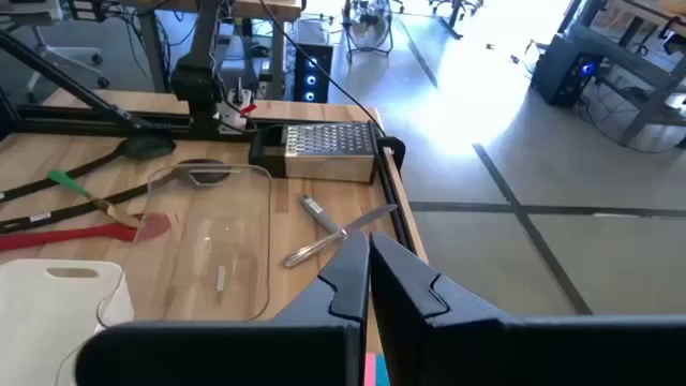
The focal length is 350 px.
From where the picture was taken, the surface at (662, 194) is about 229 centimetres away.
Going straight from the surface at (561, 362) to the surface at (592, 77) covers 384 centimetres.
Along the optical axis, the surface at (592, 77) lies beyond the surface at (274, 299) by 255 centimetres.
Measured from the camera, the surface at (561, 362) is 4 centimetres away.
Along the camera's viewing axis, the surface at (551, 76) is 306 centimetres out.
